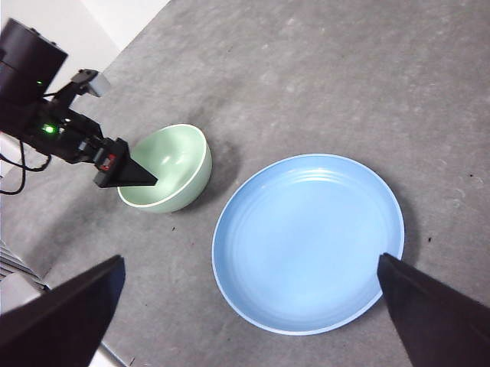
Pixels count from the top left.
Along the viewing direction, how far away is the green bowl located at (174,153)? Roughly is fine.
521 mm
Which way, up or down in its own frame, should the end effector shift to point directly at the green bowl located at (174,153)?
Down
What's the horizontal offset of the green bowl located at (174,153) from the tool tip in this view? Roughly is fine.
116 mm to the left
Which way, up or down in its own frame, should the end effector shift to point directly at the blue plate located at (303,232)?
Down
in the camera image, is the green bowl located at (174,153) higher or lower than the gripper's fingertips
Higher
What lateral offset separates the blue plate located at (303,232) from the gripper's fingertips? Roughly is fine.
56 mm to the right
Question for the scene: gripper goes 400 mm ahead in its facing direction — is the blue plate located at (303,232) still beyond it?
Nope
